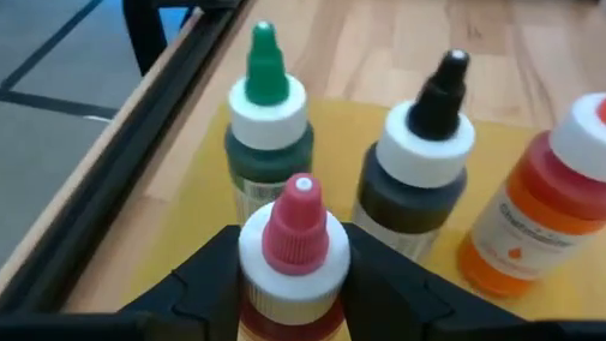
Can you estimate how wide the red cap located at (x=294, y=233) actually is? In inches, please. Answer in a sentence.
The width of the red cap located at (x=294, y=233) is 0.5 in.

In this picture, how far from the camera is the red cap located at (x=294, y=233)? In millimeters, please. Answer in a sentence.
The range from the camera to the red cap located at (x=294, y=233) is 81 mm.

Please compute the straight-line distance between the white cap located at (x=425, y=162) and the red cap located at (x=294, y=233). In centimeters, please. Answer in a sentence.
The actual distance between the white cap located at (x=425, y=162) and the red cap located at (x=294, y=233) is close to 6.0 cm.

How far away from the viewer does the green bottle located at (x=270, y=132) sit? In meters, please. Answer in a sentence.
The camera sees the green bottle located at (x=270, y=132) at a depth of 0.134 m.

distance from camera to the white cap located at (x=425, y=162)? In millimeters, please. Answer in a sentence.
Seen from the camera, the white cap located at (x=425, y=162) lies at a depth of 119 mm.

